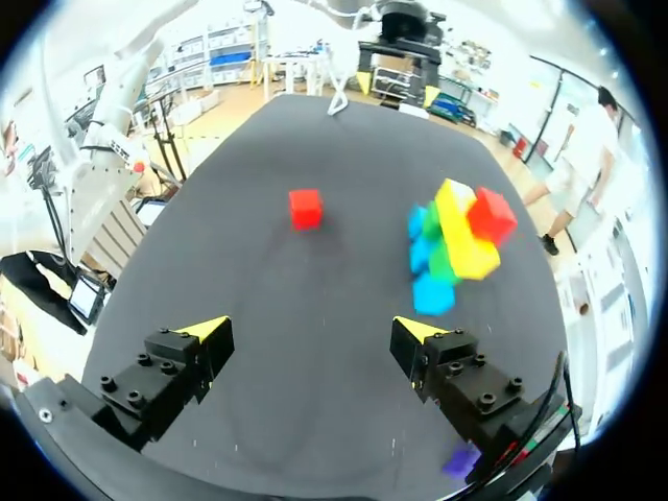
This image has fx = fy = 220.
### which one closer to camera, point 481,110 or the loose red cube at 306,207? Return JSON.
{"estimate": "loose red cube at 306,207"}

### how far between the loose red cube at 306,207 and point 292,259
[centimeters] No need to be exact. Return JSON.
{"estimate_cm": 6}

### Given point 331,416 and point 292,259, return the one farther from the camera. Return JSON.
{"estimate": "point 292,259"}

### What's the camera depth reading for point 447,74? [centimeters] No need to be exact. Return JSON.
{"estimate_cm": 264}

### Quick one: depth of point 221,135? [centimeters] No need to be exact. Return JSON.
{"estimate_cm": 201}

